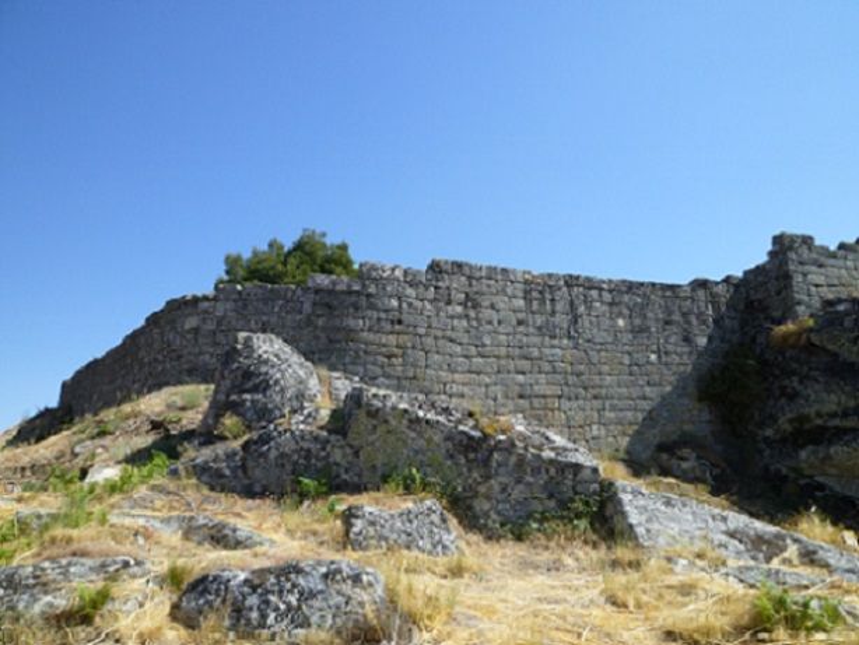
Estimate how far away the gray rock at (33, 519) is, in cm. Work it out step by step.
Edges: (13, 518), (57, 518)
Actual size ~ 34.7 cm
Size in pixels = 57 - 13 = 44 px
Focal length ~ 710 px
Depth = focal length * actual size / size in pixels = 710 * 34.7 / 44 = 559.9 cm
